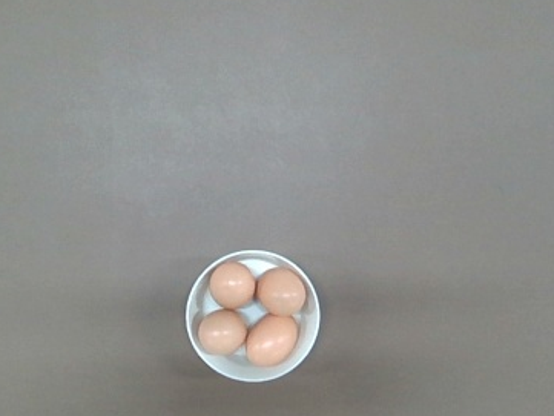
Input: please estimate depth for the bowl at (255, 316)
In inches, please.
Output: 21.6
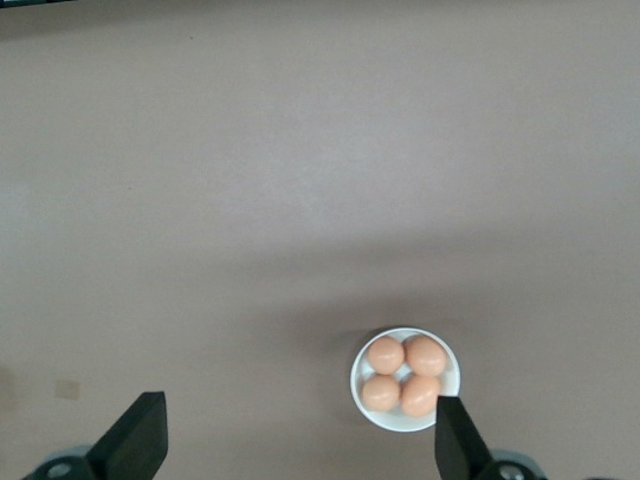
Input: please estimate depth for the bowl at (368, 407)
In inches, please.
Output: 19.9
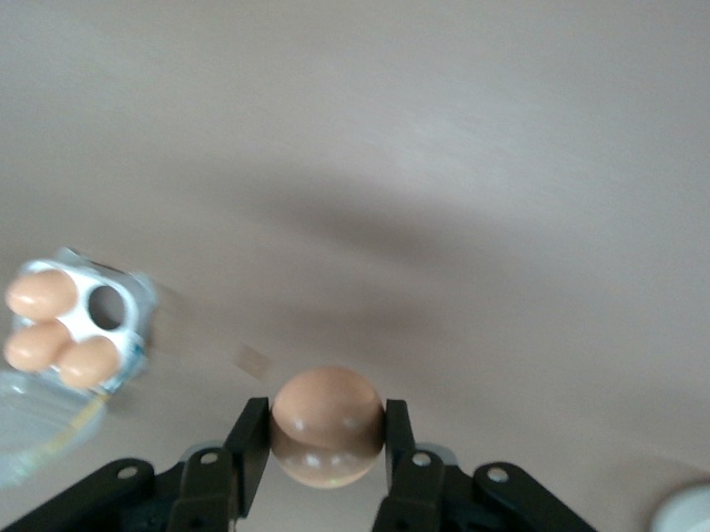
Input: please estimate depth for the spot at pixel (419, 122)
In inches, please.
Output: 12.6
